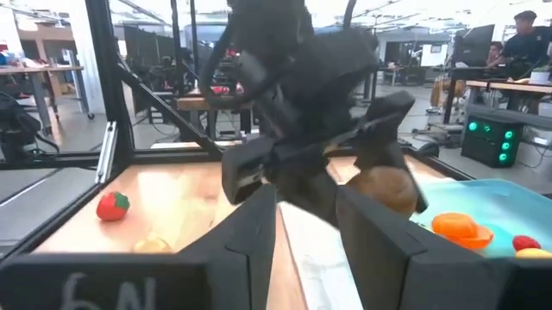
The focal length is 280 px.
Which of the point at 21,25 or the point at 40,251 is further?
the point at 21,25

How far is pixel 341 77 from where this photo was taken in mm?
206

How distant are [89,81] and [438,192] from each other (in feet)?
17.541

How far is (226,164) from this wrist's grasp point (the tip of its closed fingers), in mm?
103

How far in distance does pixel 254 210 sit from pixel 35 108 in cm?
473.4

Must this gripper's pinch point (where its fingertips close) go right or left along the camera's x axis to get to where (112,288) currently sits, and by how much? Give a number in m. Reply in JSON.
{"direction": "left", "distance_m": 0.031}

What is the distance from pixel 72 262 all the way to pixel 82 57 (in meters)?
5.641

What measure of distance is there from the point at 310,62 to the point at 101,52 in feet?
1.886

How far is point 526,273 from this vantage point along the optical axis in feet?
0.115

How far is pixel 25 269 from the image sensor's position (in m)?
0.033

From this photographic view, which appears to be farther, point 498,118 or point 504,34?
point 504,34

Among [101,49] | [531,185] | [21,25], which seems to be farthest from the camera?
[21,25]

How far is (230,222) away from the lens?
0.238ft

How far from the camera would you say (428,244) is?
6.2cm

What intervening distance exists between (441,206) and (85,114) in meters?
5.416

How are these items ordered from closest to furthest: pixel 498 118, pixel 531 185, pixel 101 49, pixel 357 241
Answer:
pixel 357 241
pixel 101 49
pixel 531 185
pixel 498 118

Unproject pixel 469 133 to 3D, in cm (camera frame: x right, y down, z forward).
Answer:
(221.9, -21.9, 315.6)

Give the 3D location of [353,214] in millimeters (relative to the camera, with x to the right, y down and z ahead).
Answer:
(24, 19, 86)

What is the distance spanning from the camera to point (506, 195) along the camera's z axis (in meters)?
0.394

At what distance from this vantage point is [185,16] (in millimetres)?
2557

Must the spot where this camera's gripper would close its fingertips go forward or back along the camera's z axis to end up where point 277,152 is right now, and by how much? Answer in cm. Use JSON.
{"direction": "forward", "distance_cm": 8.9}

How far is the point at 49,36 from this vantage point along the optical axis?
14.325 feet

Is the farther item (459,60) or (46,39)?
(46,39)

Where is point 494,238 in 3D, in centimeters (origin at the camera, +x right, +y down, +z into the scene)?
(29.6, 11.7, 37.2)

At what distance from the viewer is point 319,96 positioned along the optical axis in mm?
216

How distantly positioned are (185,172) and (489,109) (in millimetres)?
3641

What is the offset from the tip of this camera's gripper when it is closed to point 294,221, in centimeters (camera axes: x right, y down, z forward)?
(1.9, 8.6, 31.3)
